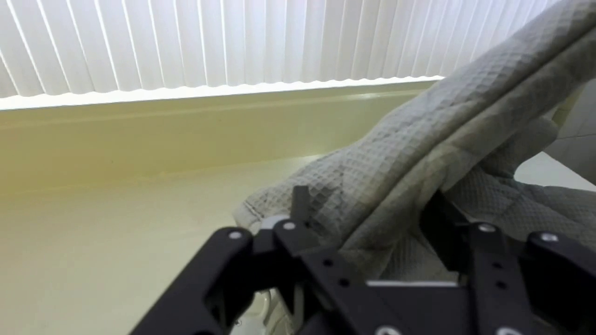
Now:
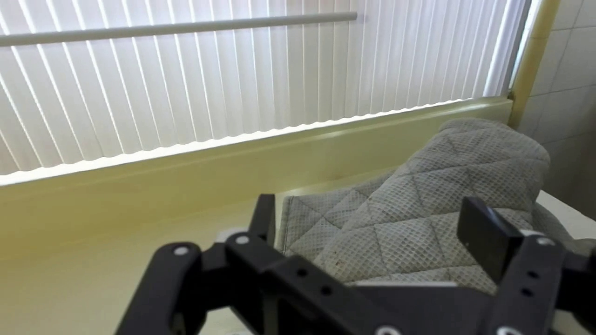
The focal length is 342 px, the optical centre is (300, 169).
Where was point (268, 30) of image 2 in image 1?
out of view
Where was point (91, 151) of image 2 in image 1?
[80, 84]
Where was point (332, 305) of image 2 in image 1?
on the gripper
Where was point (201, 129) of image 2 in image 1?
[214, 72]
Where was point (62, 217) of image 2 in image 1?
[42, 159]
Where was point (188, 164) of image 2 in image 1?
[196, 113]
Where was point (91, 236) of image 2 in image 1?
[76, 184]
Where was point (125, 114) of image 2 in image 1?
[123, 41]
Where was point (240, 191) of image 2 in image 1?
[252, 151]
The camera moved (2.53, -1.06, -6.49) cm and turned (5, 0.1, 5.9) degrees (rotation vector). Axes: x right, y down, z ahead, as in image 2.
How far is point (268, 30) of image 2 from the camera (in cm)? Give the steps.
In image 1: out of view, so can't triangulate
Depth ≈ 40.0 cm
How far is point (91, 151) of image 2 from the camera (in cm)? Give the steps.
In image 1: (80, 84)
Lens distortion: small
Without the rotation = (80, 84) rotated by (-5, -0.1, -5.9) degrees = (76, 138)
Disparity in x = 76 − 91 = -15 px
Pixels from centre = 76 − 300 = -224 px
Depth = (focal length × move right − pixels from centre × move ahead) ÷ disparity = (342 × 2.53 − (-224) × (-6.49)) ÷ (-15) = (865.26 − 1453.76) ÷ (-15) = -588.5 ÷ (-15) = 39.2 cm
